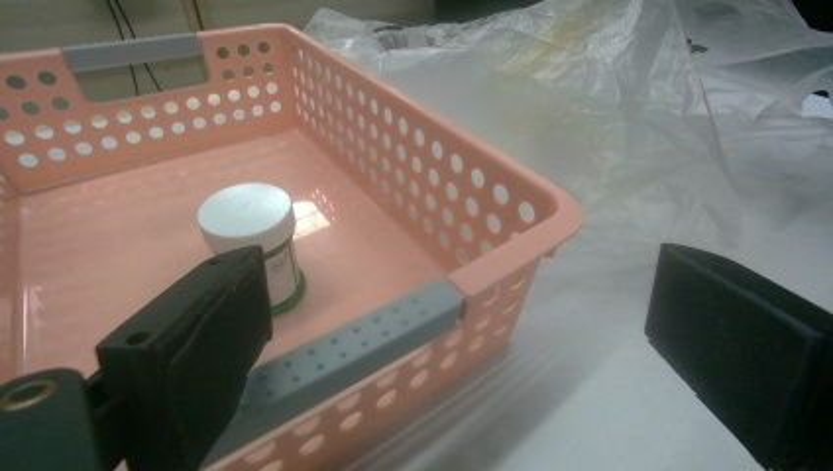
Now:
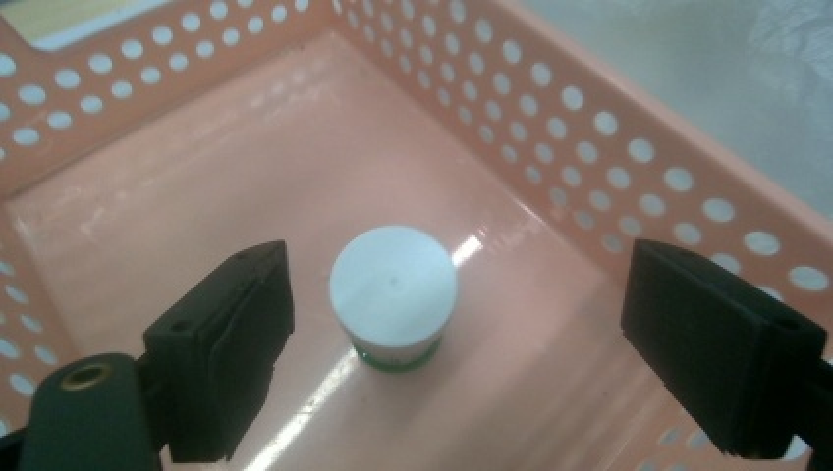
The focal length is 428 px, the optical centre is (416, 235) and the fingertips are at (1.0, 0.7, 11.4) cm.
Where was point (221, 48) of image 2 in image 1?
[210, 124]
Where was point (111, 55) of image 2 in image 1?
[132, 113]
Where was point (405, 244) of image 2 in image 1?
[263, 191]
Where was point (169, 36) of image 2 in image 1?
[176, 109]
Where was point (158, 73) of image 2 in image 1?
[161, 132]
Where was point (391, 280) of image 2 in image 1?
[244, 204]
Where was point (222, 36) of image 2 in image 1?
[214, 117]
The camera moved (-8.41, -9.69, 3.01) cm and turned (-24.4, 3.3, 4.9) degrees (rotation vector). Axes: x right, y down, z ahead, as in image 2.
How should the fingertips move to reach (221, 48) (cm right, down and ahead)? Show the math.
Same point in image 1: (210, 124)
Lens distortion: small
Without the rotation = (210, 124) rotated by (24.4, -3.3, -4.9) degrees = (104, -93)
Parallax in y = -93 - 48 = -141 px
Pixels from centre = -93 - 235 = -328 px
Depth = (focal length * move down - pixels from centre * move ahead) / parallax = (428 * (-9.69) - (-328) * 3.01) / (-141) = (-4147.32 - (-987.28)) / (-141) = -3160.04 / (-141) = 22.4 cm
Right of the camera ~ -10.4 cm
Down from the camera ~ -9.9 cm
Offset = (right, down, depth) - fingertips = (-10.4, -9.9, 22.4) - (1.0, 0.7, 11.4) = (-11.4, -10.6, 11.0) cm
Between the fingers? no
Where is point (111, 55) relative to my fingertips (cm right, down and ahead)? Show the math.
Same point in image 1: (132, 113)
Lens distortion: small
Without the rotation = (132, 113) rotated by (24.4, -3.3, -4.9) degrees = (-5, -103)
Parallax in y = -103 - 55 = -158 px
Pixels from centre = -103 - 235 = -338 px
Depth = (focal length * move down - pixels from centre * move ahead) / parallax = (428 * (-9.69) - (-338) * 3.01) / (-158) = (-4147.32 - (-1017.38)) / (-158) = -3129.94 / (-158) = 19.8 cm
Right of the camera ~ -14.3 cm
Down from the camera ~ -8.4 cm
Offset = (right, down, depth) - fingertips = (-14.3, -8.4, 19.8) - (1.0, 0.7, 11.4) = (-15.3, -9.1, 8.4) cm
Between the fingers? no
